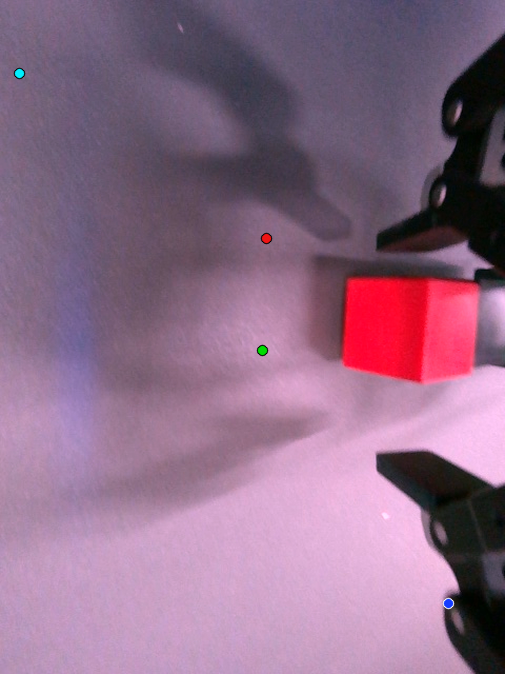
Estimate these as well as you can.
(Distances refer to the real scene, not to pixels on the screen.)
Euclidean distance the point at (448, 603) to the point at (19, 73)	17.3 cm
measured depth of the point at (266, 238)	14.1 cm
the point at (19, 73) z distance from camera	9.7 cm
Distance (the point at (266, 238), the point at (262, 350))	3.9 cm
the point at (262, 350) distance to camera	14.5 cm
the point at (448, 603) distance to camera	10.8 cm
